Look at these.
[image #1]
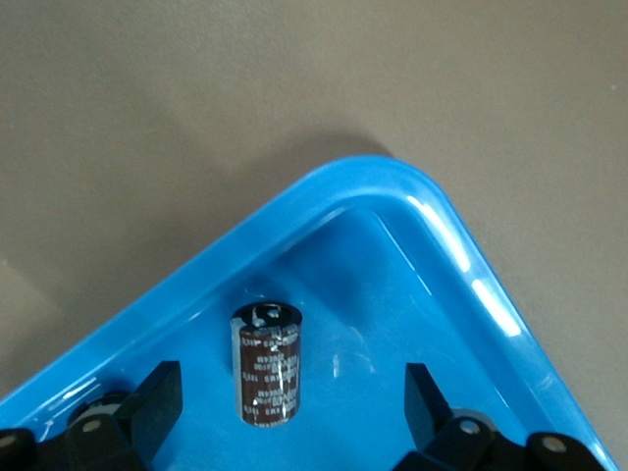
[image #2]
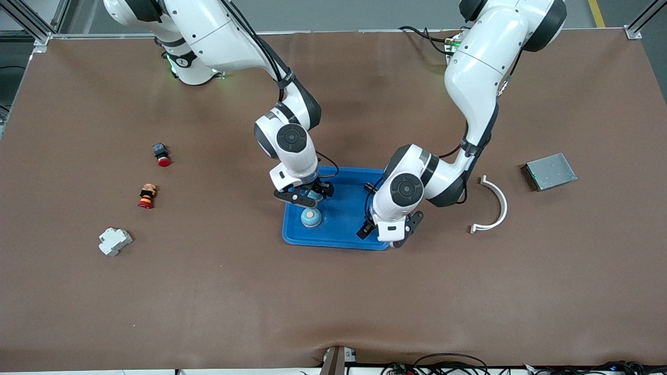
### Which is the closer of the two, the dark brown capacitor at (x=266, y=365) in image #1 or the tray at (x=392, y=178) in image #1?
the tray

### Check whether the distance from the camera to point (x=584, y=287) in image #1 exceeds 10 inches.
nope

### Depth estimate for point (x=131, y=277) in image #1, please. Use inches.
about 6.8 inches

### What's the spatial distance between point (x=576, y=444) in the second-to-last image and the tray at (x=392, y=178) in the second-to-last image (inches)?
about 3.5 inches

